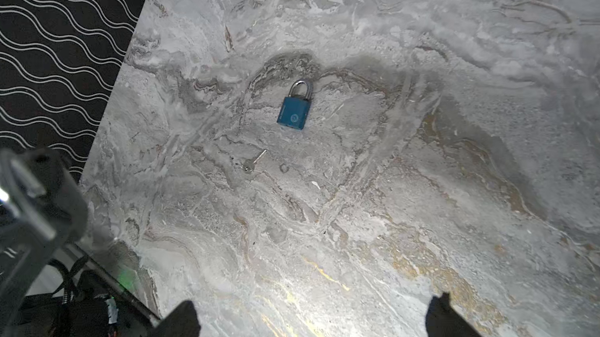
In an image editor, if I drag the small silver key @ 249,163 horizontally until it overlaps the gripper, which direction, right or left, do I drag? right
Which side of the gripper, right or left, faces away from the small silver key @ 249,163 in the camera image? right
